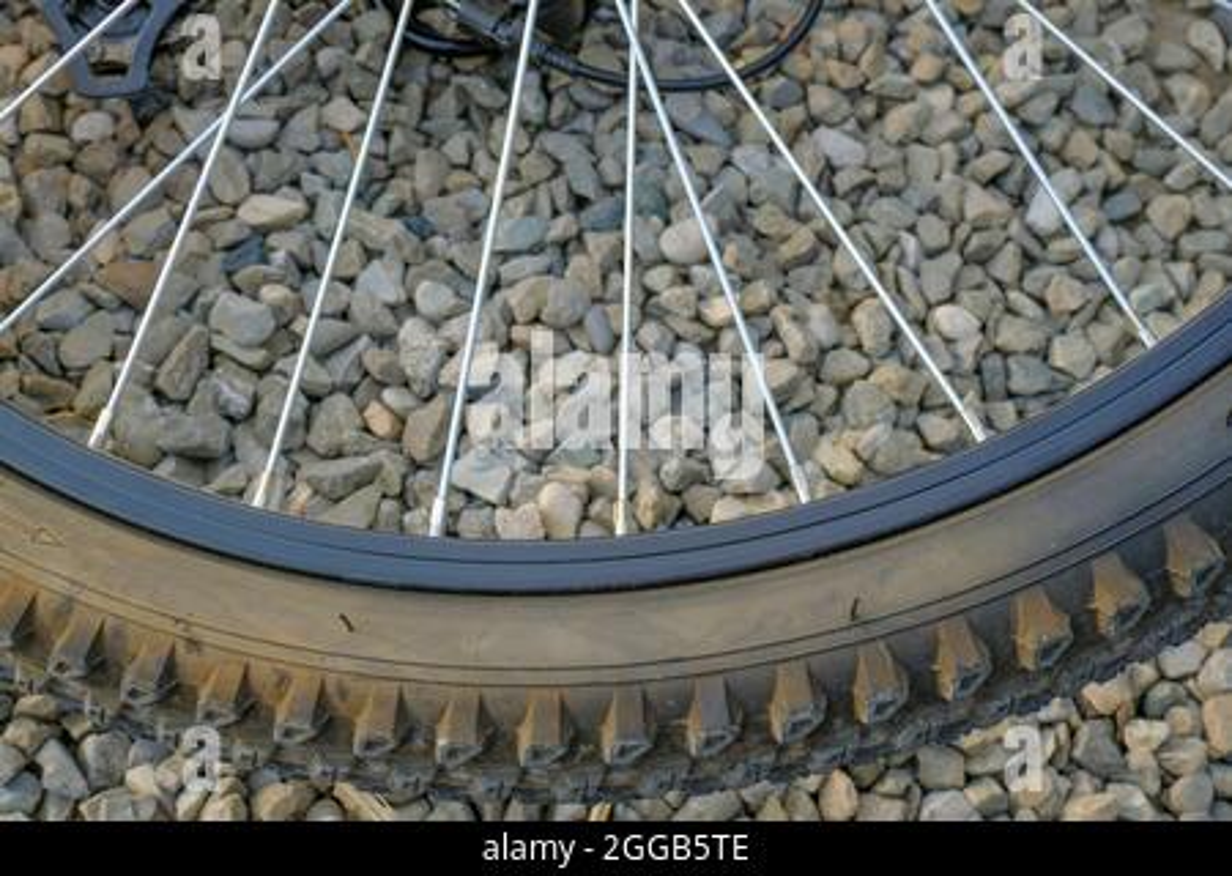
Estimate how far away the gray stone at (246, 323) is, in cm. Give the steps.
Opposite edges: (210, 309), (274, 332)
Physical size ≈ 2.2 cm
Size in pixels = √((274 − 210)² + (332 − 309)²) = 68 px
Focal length ≈ 2950 px
Distance = focal length × physical size / size in pixels = 2950 × 2.2 / 68 = 95.4 cm
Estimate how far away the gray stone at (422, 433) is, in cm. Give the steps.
Opposite edges: (438, 395), (427, 465)
Physical size ≈ 2.2 cm
Size in pixels = √((438 − 427)² + (465 − 395)²) = 71 px
Distance = focal length × physical size / size in pixels = 2950 × 2.2 / 71 = 91.4 cm
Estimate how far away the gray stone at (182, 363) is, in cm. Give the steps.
Opposite edges: (206, 328), (165, 398)
Physical size ≈ 2.6 cm
Size in pixels = √((206 − 165)² + (398 − 328)²) = 81 px
Distance = focal length × physical size / size in pixels = 2950 × 2.6 / 81 = 94.7 cm
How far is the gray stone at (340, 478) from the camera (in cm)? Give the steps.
Opposite edges: (298, 478), (381, 467)
Physical size ≈ 2.6 cm
Size in pixels = √((381 − 298)² + (478 − 467)²) = 84 px
Distance = focal length × physical size / size in pixels = 2950 × 2.6 / 84 = 91.3 cm
